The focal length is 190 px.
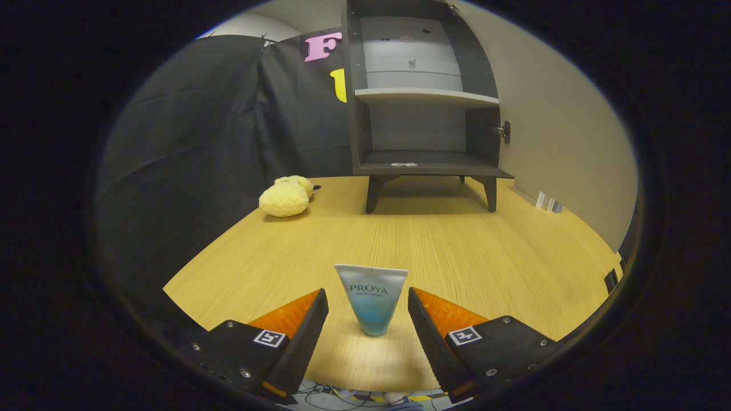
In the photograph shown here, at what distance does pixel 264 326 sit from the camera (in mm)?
77

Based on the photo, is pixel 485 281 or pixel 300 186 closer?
pixel 485 281

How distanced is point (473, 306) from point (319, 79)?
1.174m

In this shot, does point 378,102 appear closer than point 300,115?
Yes

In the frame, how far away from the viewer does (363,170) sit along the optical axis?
0.383 m

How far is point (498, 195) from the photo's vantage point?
505mm

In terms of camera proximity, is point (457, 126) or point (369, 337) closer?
point (369, 337)

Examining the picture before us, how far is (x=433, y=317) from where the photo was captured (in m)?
0.092

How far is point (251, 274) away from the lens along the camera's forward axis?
0.275 m

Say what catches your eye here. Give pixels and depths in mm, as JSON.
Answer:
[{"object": "tube", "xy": [371, 299], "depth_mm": 131}, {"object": "yellow plush toy", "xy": [285, 197], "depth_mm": 445}, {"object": "wooden table", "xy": [491, 257], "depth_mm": 268}, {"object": "dark cabinet", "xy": [422, 103], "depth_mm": 420}, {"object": "knob", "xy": [505, 132], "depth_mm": 285}]

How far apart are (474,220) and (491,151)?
0.204m

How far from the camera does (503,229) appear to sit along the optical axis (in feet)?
1.110

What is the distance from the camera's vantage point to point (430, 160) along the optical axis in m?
0.431

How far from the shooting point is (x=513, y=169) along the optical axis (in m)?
0.289

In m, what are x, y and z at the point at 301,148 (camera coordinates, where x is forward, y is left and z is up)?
(0.860, 0.355, 0.381)

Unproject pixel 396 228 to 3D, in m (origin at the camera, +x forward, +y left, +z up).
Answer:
(0.391, -0.054, -0.037)

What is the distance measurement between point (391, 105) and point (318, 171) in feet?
1.823

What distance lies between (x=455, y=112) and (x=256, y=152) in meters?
0.954
